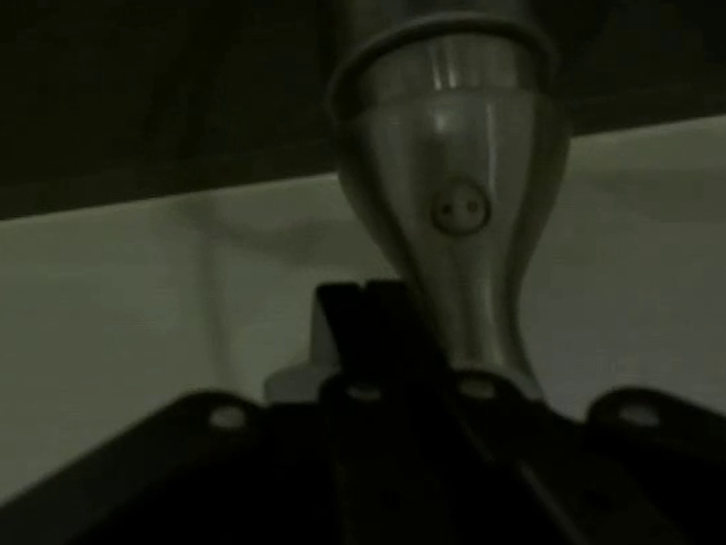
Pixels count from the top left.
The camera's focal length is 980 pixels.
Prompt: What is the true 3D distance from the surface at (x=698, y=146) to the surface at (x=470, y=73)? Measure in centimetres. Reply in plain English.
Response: The surface at (x=470, y=73) lies at a distance from the surface at (x=698, y=146) of about 14.8cm.

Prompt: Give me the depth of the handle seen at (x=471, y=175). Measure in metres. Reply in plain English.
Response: From the viewpoint of this photo, the handle seen at (x=471, y=175) is 0.195m away.

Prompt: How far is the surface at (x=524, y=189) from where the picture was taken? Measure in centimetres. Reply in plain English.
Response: The distance from the camera to the surface at (x=524, y=189) is 19.7cm.

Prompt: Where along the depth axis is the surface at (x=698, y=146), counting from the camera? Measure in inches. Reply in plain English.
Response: Seen from the camera, the surface at (x=698, y=146) lies at a depth of 12.8in.

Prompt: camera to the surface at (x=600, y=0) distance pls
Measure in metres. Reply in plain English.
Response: From the viewpoint of this photo, the surface at (x=600, y=0) is 0.330m away.

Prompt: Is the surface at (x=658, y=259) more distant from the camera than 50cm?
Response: no

